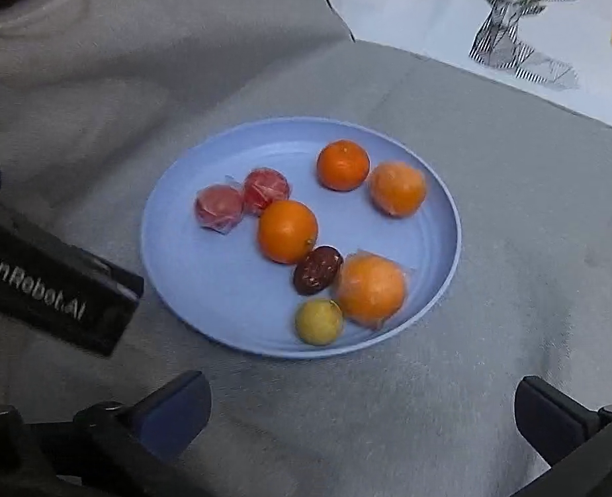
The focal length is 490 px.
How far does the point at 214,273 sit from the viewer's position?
0.303 m

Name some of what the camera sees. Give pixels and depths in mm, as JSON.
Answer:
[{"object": "light blue plate", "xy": [210, 295], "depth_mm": 293}, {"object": "dark date", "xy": [317, 269], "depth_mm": 285}, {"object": "yellow-green fruit", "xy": [319, 321], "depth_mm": 262}, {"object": "white deer-print cloth", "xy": [599, 12], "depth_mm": 449}]

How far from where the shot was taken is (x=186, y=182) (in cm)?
33.9

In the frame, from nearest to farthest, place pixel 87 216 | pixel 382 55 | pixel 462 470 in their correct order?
pixel 462 470 → pixel 87 216 → pixel 382 55

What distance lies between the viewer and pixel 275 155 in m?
0.367

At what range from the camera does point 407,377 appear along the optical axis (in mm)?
261

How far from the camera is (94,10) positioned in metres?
0.273

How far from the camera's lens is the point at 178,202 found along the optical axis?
0.331m

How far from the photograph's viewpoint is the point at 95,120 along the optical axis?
0.988 feet

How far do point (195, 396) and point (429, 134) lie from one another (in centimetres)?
34.1

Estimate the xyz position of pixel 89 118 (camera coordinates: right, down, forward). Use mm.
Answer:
(-145, -85, 297)

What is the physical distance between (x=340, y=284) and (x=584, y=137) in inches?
12.03

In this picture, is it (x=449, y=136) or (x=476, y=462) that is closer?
(x=476, y=462)

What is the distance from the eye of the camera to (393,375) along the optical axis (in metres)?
0.262

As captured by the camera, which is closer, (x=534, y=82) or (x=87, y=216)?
(x=87, y=216)

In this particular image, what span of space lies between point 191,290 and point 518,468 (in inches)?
8.27

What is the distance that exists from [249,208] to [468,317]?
15.5 cm

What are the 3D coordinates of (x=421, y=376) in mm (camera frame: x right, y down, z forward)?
(63, 71, 261)
